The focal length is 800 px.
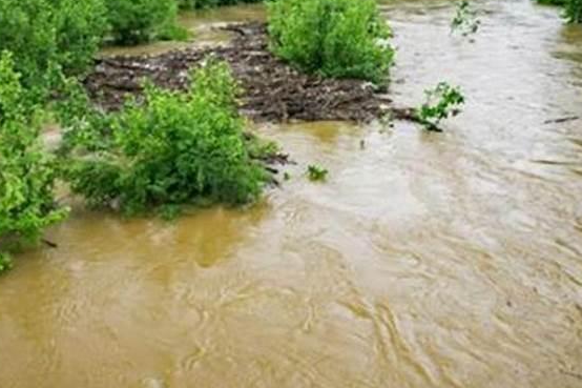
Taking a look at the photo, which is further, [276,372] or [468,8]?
[468,8]

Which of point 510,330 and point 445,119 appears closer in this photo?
point 510,330

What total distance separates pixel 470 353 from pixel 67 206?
20.1ft

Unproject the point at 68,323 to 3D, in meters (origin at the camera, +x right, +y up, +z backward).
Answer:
(-2.20, -1.28, -7.94)

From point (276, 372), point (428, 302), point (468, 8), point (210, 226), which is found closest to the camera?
point (276, 372)

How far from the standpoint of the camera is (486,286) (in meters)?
8.55

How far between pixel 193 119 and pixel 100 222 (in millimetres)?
1873

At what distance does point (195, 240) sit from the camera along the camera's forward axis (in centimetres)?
1005

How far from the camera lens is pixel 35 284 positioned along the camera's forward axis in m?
8.79

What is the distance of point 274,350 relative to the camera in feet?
24.1

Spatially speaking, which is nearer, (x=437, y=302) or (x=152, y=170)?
(x=437, y=302)

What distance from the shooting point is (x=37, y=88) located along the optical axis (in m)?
14.3

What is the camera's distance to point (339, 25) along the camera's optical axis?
65.7 ft

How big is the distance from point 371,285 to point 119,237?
3.41 meters

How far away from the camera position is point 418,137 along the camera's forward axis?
1477 centimetres

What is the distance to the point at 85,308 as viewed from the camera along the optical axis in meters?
8.24

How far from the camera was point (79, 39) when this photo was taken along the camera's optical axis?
65.3 feet

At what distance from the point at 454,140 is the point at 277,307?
742cm

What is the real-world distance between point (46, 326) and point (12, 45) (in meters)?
9.80

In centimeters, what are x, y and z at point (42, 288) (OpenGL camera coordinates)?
(-269, -103, -870)

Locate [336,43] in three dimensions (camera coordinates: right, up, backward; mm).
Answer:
(1165, 3827, -20255)

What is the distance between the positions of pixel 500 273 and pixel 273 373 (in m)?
3.19

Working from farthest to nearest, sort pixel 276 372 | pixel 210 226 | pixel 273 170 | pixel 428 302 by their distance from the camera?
pixel 273 170 > pixel 210 226 > pixel 428 302 > pixel 276 372
